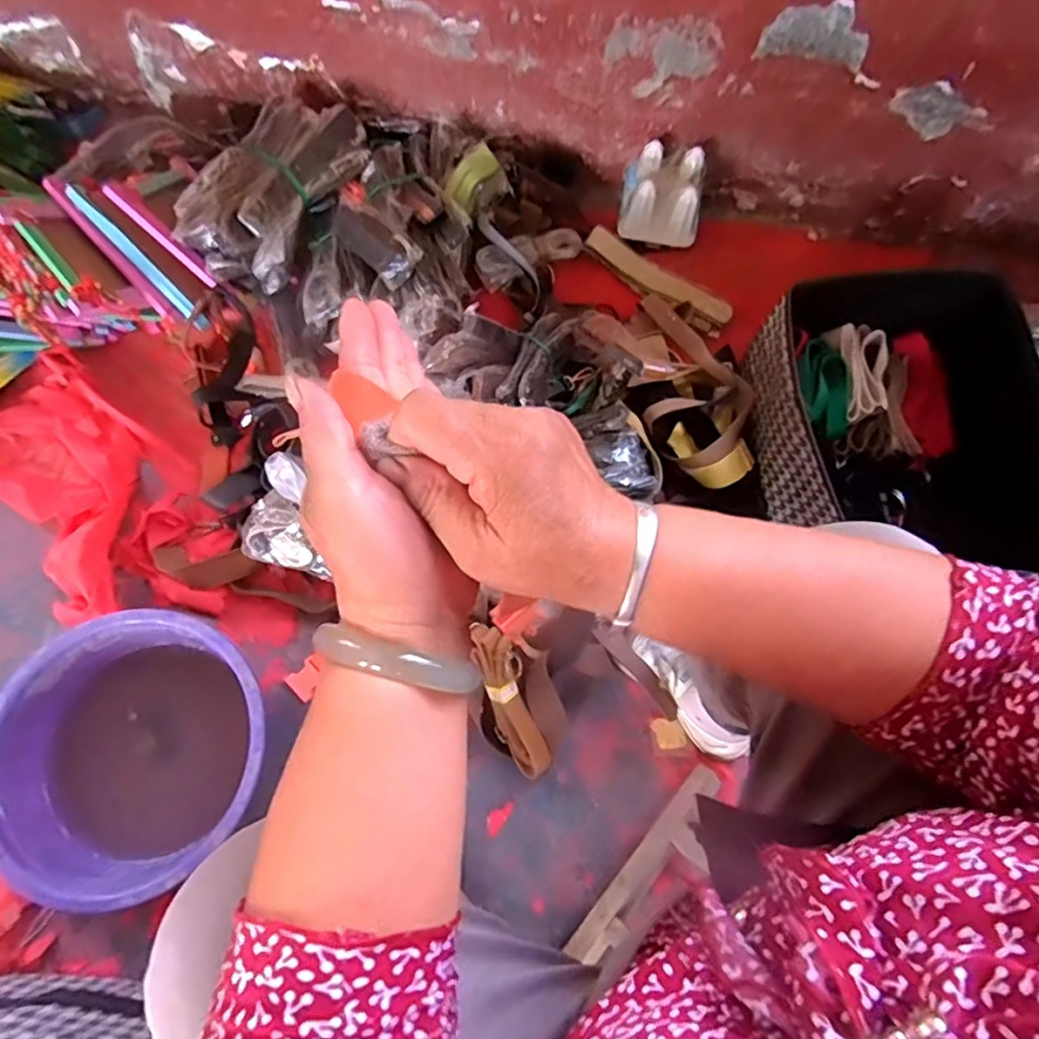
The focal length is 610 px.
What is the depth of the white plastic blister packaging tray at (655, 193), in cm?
94.6
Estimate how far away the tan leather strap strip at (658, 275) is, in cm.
96.3
